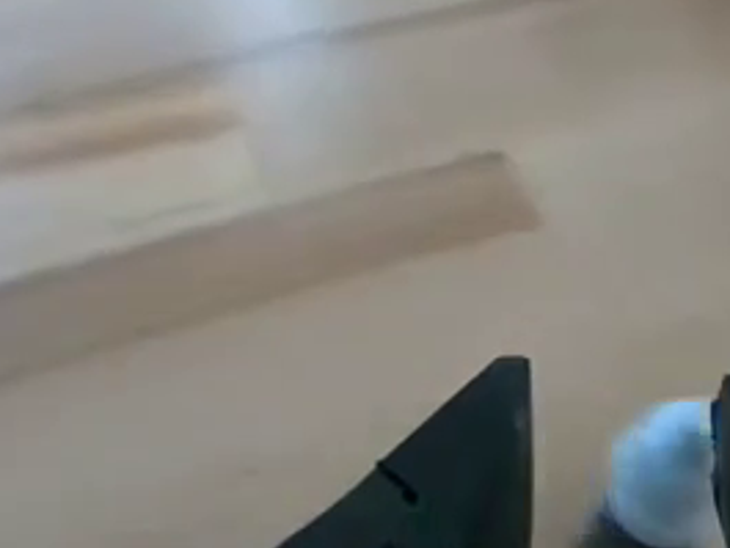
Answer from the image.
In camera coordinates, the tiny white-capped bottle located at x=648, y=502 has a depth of 5.1 in.
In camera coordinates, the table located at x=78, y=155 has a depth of 8.1 in.
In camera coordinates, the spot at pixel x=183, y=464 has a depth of 6.4 in.
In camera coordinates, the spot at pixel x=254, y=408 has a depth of 6.6 in.
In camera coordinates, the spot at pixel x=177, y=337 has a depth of 7.0 in.
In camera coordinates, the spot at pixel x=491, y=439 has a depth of 3.2 in.
